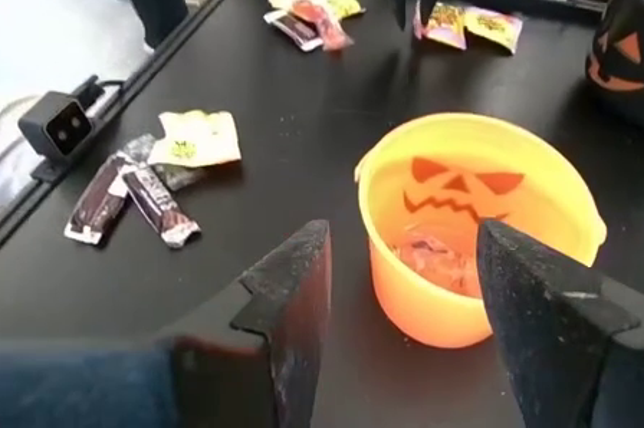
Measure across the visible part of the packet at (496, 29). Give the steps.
Physical size ~ 7.0 cm
Edges: (465, 20), (519, 36)
Size in pixels = sqrt((519 - 465)**2 + (36 - 20)**2) = 56 px
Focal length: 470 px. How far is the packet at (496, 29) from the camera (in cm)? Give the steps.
Depth = focal length * physical size / size in pixels = 470 * 7.0 / 56 = 58.8 cm
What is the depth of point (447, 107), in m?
0.506
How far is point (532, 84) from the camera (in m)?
0.540
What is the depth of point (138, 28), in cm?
188.7
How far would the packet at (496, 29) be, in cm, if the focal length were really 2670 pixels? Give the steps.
Depth = focal length * physical size / size in pixels = 2670 * 7.0 / 56 = 333.8 cm
